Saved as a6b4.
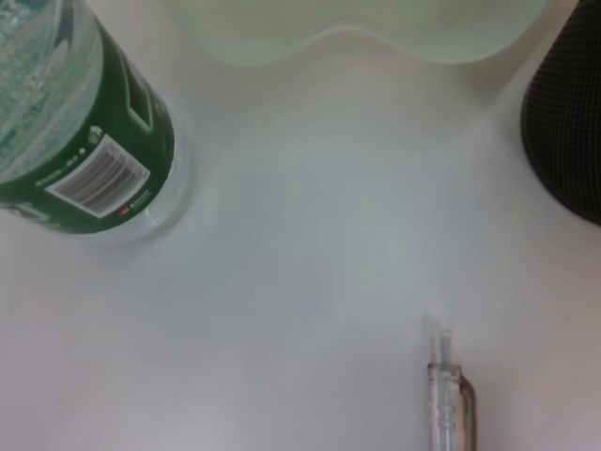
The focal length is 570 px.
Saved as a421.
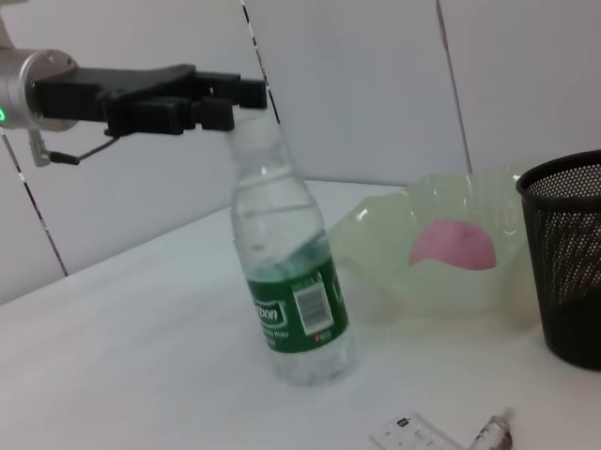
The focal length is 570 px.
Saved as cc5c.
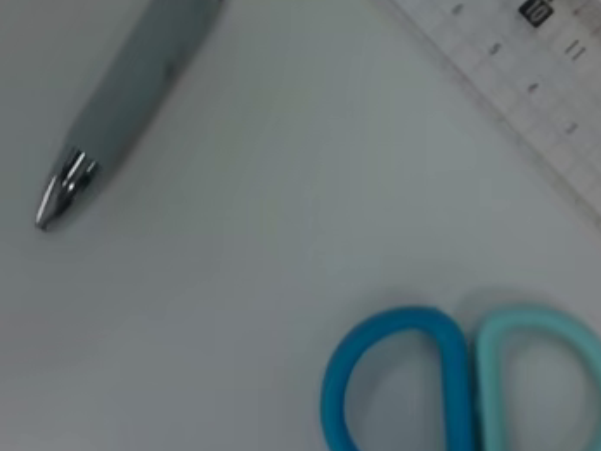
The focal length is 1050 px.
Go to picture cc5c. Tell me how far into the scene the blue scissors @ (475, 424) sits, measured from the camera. 19.1 centimetres
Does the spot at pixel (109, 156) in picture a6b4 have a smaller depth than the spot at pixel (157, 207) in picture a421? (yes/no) yes
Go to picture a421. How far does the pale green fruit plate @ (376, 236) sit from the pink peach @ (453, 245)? 9.6 centimetres
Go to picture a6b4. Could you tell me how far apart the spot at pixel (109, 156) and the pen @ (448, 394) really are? 12.7 centimetres
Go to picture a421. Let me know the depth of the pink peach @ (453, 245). 43.3 centimetres
